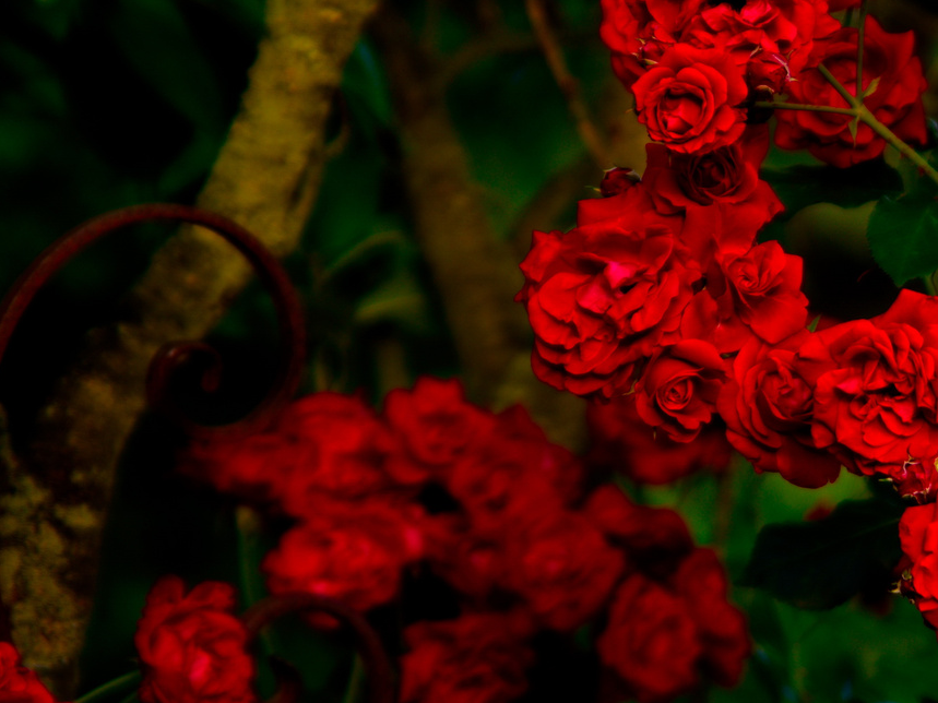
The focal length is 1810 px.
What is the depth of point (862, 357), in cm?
56.6
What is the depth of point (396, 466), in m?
0.80
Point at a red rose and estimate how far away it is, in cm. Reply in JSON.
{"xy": [309, 459], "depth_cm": 79.9}
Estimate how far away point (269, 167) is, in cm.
75.4
